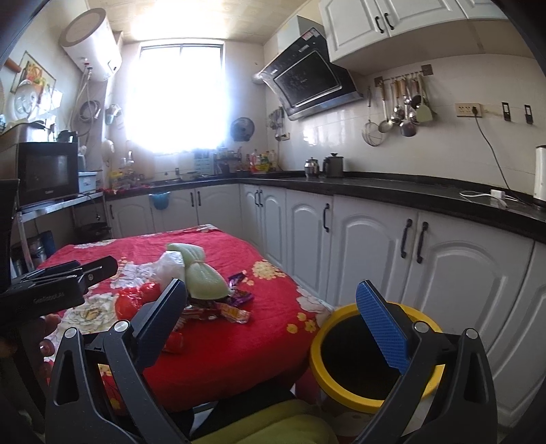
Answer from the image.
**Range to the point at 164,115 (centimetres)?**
About 194.5 centimetres

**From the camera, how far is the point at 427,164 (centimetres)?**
About 87.9 centimetres

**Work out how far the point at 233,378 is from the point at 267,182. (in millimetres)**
About 1258 millimetres

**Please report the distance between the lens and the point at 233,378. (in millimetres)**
About 228 millimetres

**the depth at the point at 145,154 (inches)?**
About 76.2 inches

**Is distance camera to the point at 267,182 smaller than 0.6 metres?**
No

